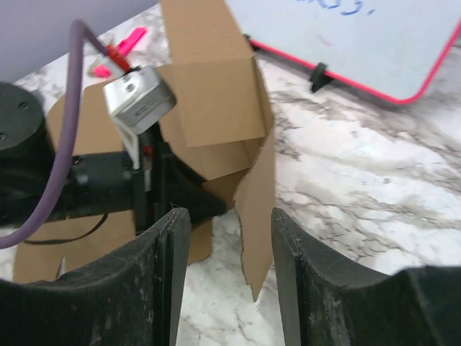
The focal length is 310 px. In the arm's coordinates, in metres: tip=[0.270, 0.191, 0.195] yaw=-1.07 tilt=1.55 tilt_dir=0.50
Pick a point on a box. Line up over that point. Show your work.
Box: at (218, 133)
Going straight down, the gripper lands at: (260, 316)
Error right in the picture ≈ -0.013 m
Error up in the picture ≈ 0.082 m
Picture right, in the arm's axes = (cos(yaw), sin(yaw)) = (cos(-1.07), sin(-1.07)) = (0.480, -0.877)
Picture up, in the arm's axes = (-sin(yaw), cos(yaw)) = (0.877, 0.480)
Move = error right × picture right + error up × picture up = -0.013 × (0.480, -0.877) + 0.082 × (0.877, 0.480) = (0.066, 0.051) m
Target = tip + move = (0.270, 0.191) + (0.066, 0.051) = (0.336, 0.242) m
Length of the move = √(0.066² + 0.051²) = 0.083 m
Already lined up (within 0.02 m)? 0.083 ≥ 0.02, so no
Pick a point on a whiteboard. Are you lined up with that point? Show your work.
Whiteboard: at (381, 41)
Going straight down, the gripper lands at: (260, 316)
Error right in the picture ≈ 0.173 m
Error up in the picture ≈ 0.299 m
Picture right, in the arm's axes = (cos(yaw), sin(yaw)) = (cos(-1.07), sin(-1.07)) = (0.480, -0.877)
Picture up, in the arm's axes = (-sin(yaw), cos(yaw)) = (0.877, 0.480)
Move = error right × picture right + error up × picture up = 0.173 × (0.480, -0.877) + 0.299 × (0.877, 0.480) = (0.345, -0.008) m
Target = tip + move = (0.270, 0.191) + (0.345, -0.008) = (0.615, 0.183) m
Length of the move = √(0.345² + (-0.008)²) = 0.345 m
Lined up (within 0.02 m)? 0.345 ≥ 0.02, so no
